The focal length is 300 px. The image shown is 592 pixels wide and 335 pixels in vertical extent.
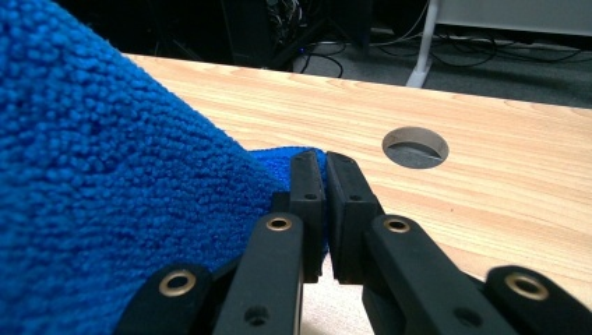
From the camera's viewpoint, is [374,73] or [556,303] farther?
[374,73]

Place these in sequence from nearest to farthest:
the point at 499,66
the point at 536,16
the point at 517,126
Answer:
the point at 517,126 < the point at 536,16 < the point at 499,66

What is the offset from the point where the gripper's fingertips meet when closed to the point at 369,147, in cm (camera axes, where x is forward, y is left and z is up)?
(13.5, -5.1, 2.3)

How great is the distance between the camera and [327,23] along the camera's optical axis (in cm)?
181.3

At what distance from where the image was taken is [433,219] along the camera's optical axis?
0.20 meters

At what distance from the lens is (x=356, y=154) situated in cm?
24.3

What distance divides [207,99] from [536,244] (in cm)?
30.4

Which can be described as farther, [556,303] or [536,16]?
[536,16]

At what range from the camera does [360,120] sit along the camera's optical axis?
272mm

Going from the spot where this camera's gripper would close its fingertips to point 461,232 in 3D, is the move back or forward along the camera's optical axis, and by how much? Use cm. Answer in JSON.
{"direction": "forward", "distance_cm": 7.4}

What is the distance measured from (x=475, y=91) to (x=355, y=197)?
151.3cm

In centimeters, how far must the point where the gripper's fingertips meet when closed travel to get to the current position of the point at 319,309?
8.8

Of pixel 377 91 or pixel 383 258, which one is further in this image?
pixel 377 91

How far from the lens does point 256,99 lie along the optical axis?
316 mm

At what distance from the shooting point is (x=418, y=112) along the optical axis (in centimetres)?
27.1

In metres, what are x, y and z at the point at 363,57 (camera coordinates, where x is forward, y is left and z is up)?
(1.640, -0.370, 0.593)

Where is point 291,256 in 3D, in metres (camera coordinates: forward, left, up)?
(0.061, 0.001, -0.018)

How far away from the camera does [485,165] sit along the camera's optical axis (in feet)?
0.72

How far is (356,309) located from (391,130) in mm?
152

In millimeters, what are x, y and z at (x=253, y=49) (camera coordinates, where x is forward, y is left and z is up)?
(1467, 204, 571)

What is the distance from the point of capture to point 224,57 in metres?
1.40

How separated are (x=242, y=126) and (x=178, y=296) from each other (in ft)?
0.80

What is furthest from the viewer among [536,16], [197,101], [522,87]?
[522,87]

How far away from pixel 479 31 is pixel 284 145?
1.80 m

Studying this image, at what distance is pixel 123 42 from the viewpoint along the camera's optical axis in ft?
4.00

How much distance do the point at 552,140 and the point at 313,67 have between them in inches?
58.56

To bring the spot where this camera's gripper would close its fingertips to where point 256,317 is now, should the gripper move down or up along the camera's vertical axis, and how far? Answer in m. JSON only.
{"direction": "down", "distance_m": 0.018}
